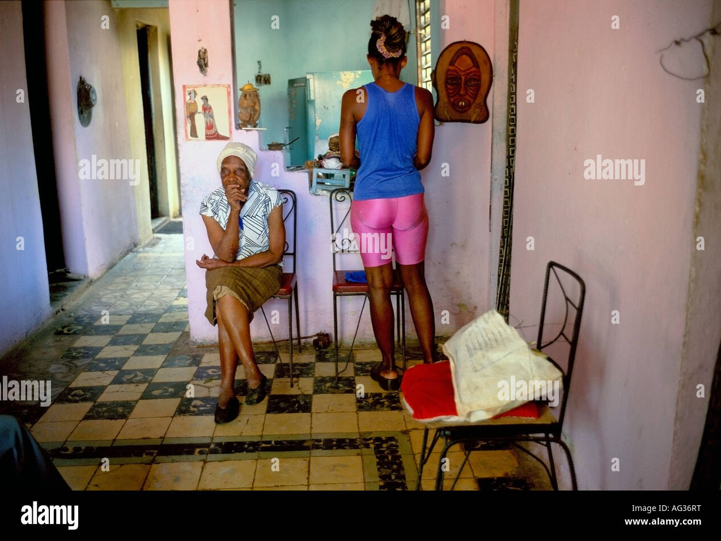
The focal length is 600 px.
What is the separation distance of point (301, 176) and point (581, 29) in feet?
6.61

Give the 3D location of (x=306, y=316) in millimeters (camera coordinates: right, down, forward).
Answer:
(-356, 300, 3973)

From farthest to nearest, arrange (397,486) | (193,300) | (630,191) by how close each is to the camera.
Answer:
(193,300) > (397,486) > (630,191)

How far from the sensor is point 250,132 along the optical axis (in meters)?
3.71

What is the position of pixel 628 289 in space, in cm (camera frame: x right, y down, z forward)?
(81, 6, 181)

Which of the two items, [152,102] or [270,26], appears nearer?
[270,26]

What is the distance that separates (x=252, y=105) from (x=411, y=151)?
1144 millimetres

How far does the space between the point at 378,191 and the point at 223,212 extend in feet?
2.85

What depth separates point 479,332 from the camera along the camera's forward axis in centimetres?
198

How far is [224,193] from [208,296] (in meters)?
0.57

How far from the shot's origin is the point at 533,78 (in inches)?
105

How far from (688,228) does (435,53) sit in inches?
106

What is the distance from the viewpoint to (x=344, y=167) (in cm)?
350

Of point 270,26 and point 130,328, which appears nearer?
point 130,328

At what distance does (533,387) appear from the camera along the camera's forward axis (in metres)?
1.77

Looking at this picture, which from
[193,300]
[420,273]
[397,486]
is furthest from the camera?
[193,300]

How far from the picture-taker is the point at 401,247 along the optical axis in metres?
3.17

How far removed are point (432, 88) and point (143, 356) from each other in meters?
2.46

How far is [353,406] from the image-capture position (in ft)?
10.2

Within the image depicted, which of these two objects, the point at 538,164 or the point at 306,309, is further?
the point at 306,309

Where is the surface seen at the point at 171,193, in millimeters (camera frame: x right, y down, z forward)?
(-2792, -1143, 8917)

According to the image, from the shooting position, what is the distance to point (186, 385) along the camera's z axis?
11.2 feet

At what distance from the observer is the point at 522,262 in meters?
2.84
